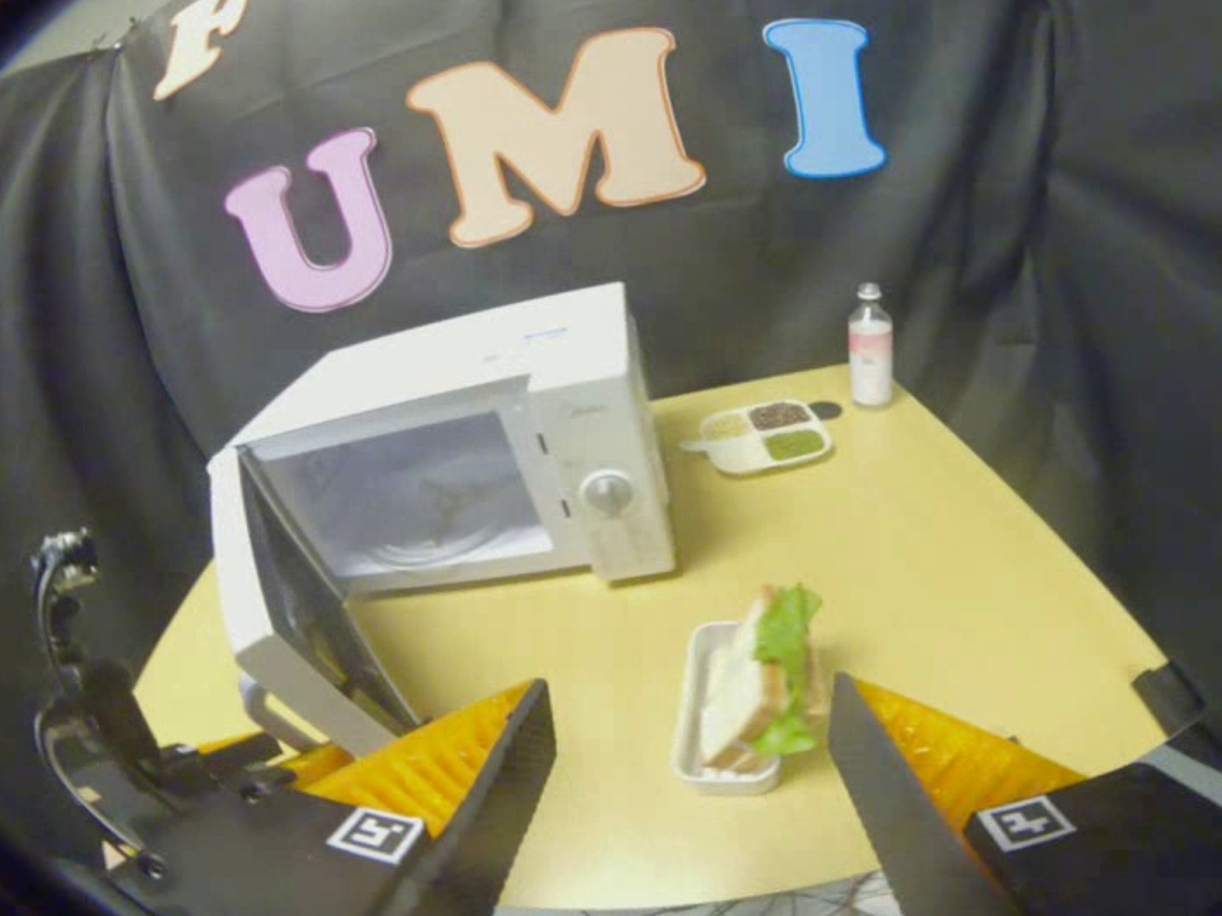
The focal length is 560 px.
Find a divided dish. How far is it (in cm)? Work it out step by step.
Location: (757, 435)
Edge pixels: (694, 451), (825, 426)
Apparent size = √((825 − 694)² + (451 − 426)²) = 133 px
Actual size ≈ 18.0 cm
Depth = focal length × actual size / apparent size = 560 × 18.0 / 133 = 75.8 cm
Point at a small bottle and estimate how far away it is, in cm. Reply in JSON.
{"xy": [868, 346], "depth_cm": 71.1}
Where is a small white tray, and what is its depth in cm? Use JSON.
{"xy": [687, 725], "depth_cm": 37.0}
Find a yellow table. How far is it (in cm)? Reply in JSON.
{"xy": [962, 586], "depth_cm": 46.3}
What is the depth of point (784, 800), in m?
0.323
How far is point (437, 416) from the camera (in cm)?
44.4
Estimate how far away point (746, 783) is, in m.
0.315
